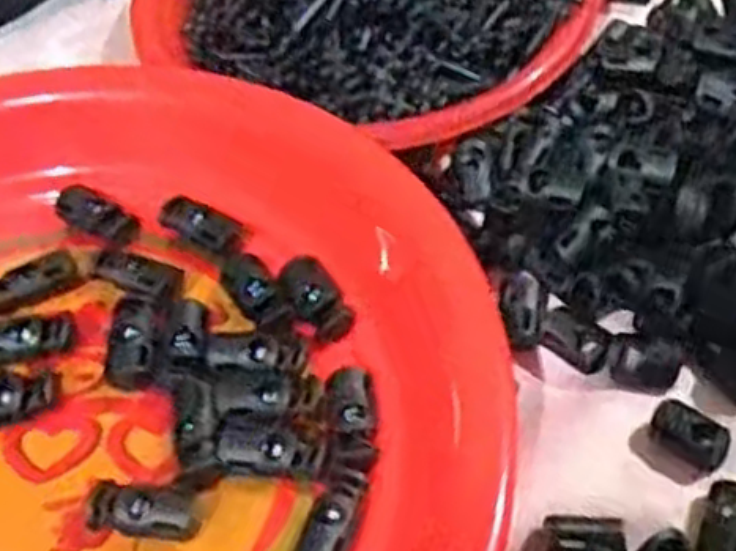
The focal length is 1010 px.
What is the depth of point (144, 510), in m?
0.249
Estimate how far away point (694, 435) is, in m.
0.261
